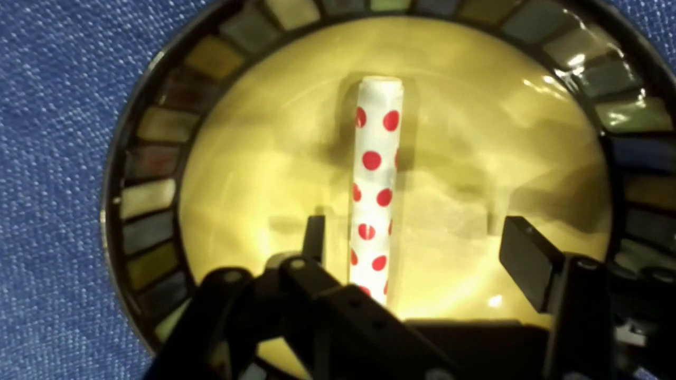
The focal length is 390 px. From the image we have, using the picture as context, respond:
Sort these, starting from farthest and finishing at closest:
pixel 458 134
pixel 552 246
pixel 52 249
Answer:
pixel 52 249, pixel 458 134, pixel 552 246

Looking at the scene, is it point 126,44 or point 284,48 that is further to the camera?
point 126,44

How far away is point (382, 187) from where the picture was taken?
0.508 ft

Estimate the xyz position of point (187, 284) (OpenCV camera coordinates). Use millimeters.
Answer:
(-64, 39, 161)

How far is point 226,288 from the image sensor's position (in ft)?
0.35

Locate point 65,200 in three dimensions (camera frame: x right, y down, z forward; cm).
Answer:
(-13.6, 0.4, 19.1)

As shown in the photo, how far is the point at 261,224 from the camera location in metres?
0.17

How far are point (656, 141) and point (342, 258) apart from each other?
12.2 centimetres

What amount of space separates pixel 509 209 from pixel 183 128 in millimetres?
133

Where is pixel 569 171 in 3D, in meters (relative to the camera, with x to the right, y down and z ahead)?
(0.086, -0.008, 0.146)

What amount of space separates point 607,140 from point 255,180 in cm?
12.9

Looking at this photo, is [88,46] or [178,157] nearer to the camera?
[178,157]

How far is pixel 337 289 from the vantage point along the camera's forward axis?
10.0cm

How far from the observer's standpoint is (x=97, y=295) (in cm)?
21.4

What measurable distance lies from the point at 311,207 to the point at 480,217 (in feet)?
0.24

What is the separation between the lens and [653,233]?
13.3 centimetres

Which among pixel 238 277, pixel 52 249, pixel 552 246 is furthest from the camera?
pixel 52 249

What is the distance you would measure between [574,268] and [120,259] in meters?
0.15

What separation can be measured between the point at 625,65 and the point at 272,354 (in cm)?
17.2

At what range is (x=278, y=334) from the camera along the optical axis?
4.68 inches

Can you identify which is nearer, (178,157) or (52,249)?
(178,157)

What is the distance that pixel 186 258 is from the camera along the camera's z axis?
0.16 metres

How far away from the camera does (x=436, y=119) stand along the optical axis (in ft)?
0.50
